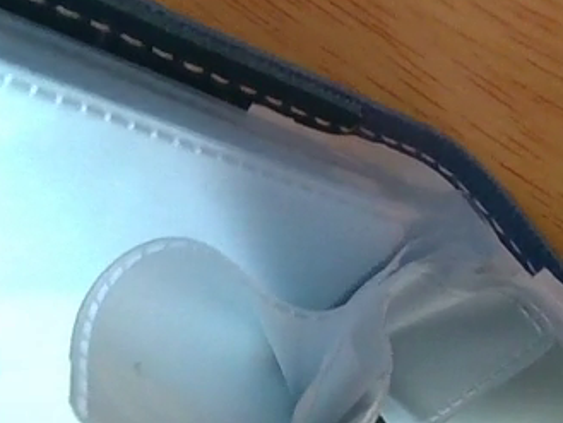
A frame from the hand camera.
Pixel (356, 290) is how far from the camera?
80 millimeters.
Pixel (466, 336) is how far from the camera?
79 millimeters.
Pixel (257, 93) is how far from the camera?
74 millimeters.
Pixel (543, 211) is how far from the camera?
76 millimeters.
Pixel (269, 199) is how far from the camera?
74 millimeters.
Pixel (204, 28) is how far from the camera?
76 millimeters.
